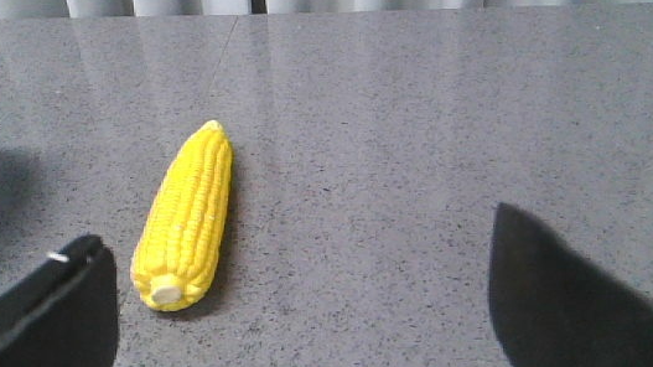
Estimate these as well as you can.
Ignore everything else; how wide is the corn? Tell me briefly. 49 millimeters wide.
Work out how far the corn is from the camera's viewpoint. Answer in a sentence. It's roughly 374 millimeters from the lens.
